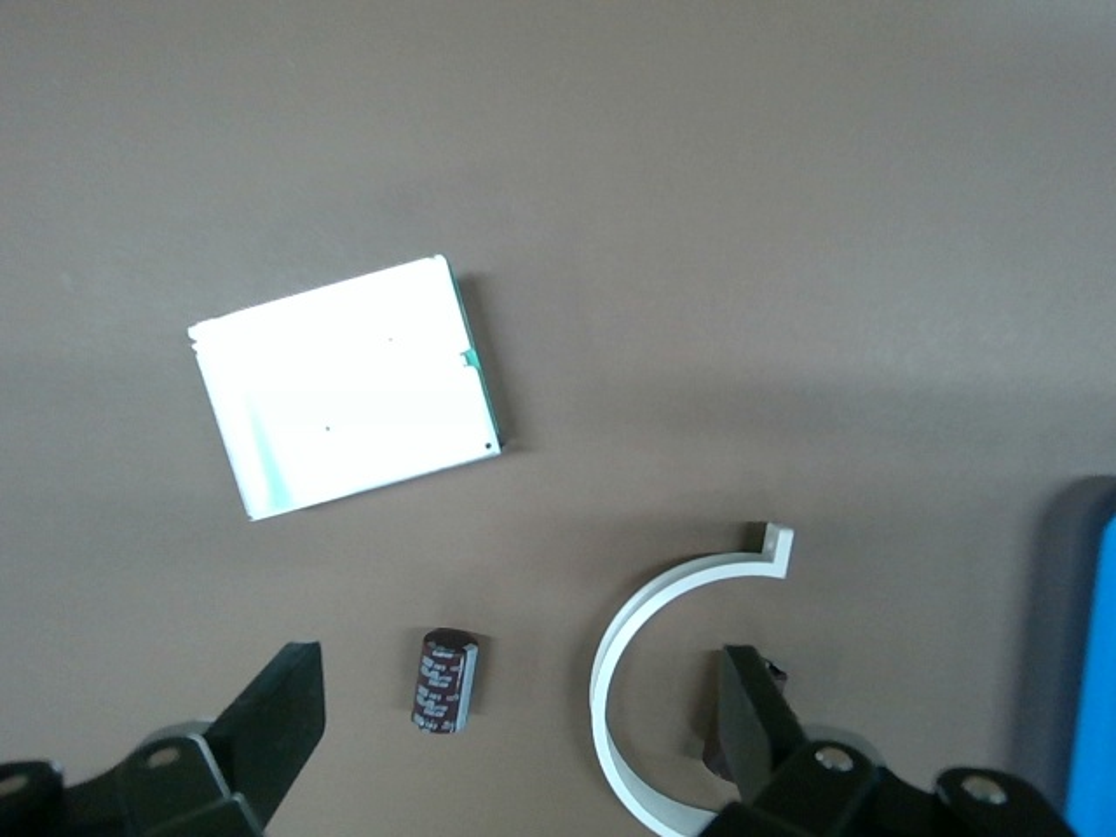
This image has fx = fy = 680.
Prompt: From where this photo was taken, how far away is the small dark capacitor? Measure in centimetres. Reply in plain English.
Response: The range from the camera to the small dark capacitor is 35.3 cm.

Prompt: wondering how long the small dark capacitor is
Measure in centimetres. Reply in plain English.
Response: At full length, the small dark capacitor measures close to 5.2 cm.

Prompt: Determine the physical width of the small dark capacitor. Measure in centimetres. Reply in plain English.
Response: To fit around the small dark capacitor, the fingers should spread 3.0 cm.

